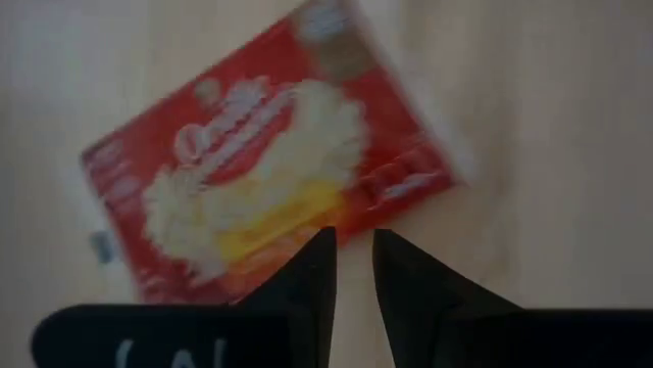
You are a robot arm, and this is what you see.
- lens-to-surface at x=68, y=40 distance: 19.8 cm
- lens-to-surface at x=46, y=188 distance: 19.7 cm
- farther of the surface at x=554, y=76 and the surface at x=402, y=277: The surface at x=554, y=76
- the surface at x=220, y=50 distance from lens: 18.0 cm
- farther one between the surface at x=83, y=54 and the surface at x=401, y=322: The surface at x=83, y=54
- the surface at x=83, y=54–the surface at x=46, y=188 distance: 8.3 cm
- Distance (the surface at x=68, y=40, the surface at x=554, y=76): 26.8 cm
